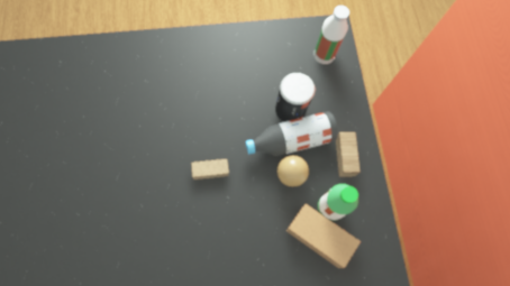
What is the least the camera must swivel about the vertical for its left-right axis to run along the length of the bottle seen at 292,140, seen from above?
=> 16°.
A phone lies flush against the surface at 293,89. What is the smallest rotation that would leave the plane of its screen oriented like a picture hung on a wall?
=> 90°.
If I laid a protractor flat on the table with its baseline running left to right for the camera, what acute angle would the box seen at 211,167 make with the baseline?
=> 7°.
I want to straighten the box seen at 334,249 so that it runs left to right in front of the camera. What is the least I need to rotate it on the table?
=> 35°.
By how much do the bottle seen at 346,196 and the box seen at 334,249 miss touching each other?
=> 8 mm.
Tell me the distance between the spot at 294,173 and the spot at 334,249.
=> 176 mm.
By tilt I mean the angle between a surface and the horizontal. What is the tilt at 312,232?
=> 0°.
